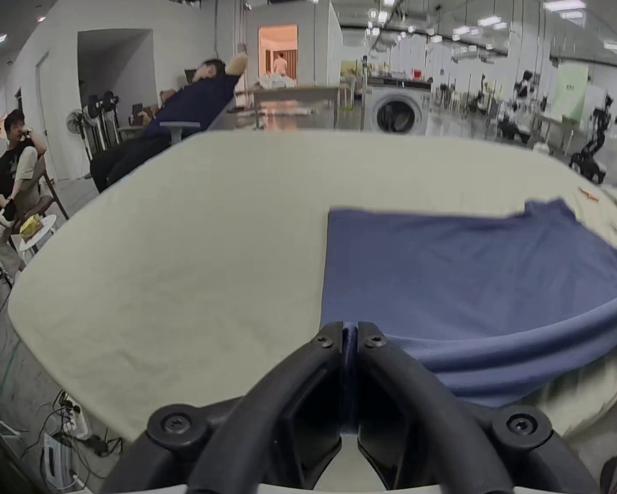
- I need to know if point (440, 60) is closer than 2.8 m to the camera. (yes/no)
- No.
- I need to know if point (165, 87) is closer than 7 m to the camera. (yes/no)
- Yes.
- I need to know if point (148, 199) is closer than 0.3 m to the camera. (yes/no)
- No.
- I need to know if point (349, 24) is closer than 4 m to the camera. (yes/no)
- No.
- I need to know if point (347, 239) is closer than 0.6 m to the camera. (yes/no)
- Yes.
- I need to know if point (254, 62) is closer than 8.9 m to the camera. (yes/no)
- Yes.
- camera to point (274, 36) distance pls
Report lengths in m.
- 5.05 m.
